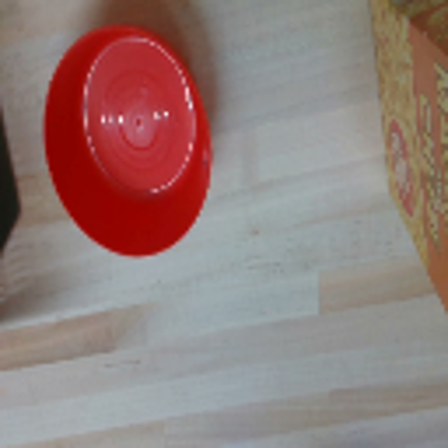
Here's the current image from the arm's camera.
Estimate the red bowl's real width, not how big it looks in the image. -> 12.7 centimetres
